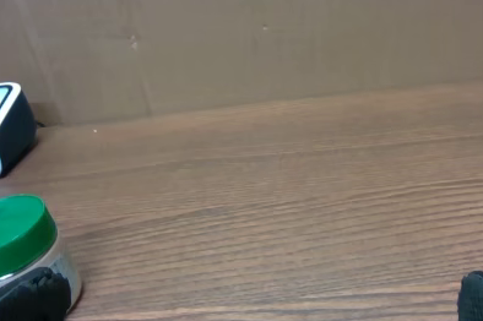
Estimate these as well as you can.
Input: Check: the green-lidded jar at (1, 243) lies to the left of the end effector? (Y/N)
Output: Y
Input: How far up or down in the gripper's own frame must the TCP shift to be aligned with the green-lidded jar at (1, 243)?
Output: It's 0.09 m down.
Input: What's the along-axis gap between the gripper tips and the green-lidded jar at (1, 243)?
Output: Looks like 0.13 m.
